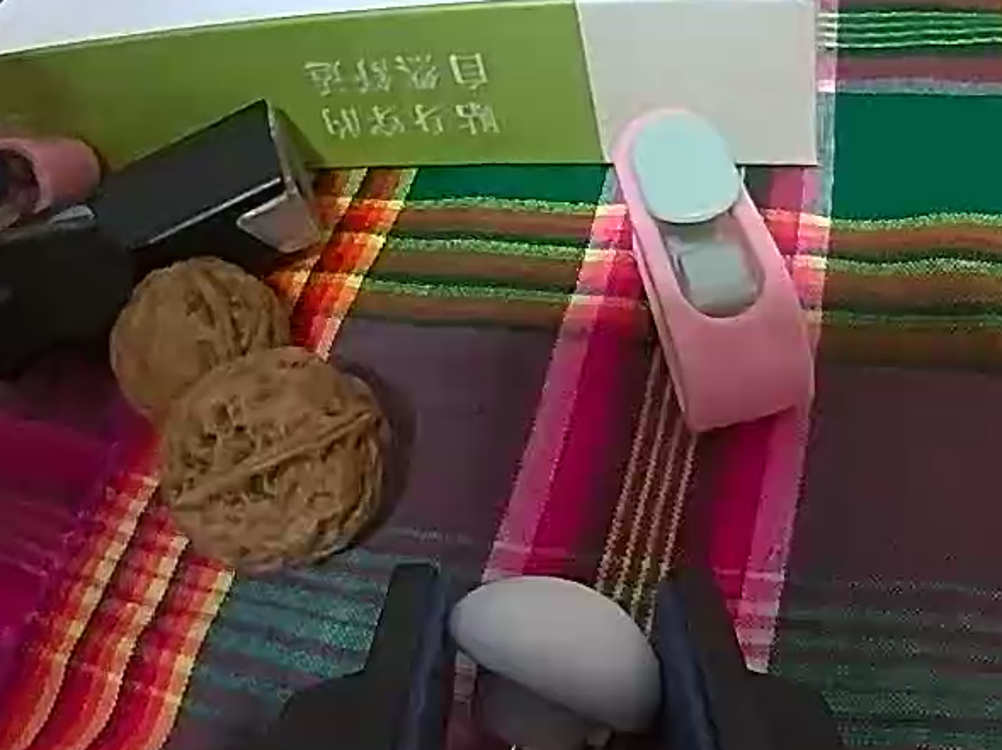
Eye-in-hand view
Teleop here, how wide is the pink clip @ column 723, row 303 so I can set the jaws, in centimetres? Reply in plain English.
The breadth of the pink clip @ column 723, row 303 is about 1.9cm.
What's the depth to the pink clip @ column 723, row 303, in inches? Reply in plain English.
The estimated depth of the pink clip @ column 723, row 303 from the camera is 5.4in.
